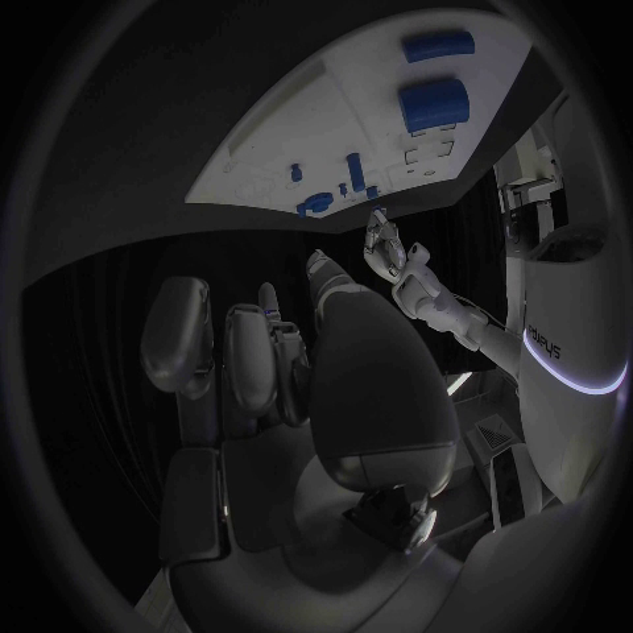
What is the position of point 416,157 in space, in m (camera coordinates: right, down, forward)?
(0.143, -0.173, 0.181)

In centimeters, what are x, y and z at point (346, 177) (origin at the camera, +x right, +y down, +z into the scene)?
(6.0, -19.5, 27.4)

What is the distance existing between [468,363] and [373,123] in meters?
1.600

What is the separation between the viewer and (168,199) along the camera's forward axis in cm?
17.5

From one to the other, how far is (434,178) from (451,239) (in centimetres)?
114.6

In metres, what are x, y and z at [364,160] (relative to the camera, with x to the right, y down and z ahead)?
(0.071, -0.167, 0.198)

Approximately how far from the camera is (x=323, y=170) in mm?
212

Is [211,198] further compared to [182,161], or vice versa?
[211,198]

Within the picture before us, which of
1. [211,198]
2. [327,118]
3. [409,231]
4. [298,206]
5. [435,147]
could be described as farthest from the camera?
[409,231]

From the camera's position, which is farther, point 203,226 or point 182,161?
point 203,226

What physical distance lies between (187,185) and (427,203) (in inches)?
27.88

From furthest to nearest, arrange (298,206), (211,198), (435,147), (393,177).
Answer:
(298,206)
(393,177)
(211,198)
(435,147)

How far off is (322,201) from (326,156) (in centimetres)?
15.7

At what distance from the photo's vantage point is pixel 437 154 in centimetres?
17.0

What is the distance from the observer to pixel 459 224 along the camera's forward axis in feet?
3.326

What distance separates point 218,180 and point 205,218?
124mm

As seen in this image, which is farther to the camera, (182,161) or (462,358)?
(462,358)

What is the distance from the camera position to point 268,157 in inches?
6.15

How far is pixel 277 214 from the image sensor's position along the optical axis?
38.8 cm

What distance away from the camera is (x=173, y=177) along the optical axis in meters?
0.144

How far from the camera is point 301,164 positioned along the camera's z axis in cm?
18.5

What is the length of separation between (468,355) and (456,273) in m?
0.535

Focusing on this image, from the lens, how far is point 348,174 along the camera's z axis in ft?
0.873
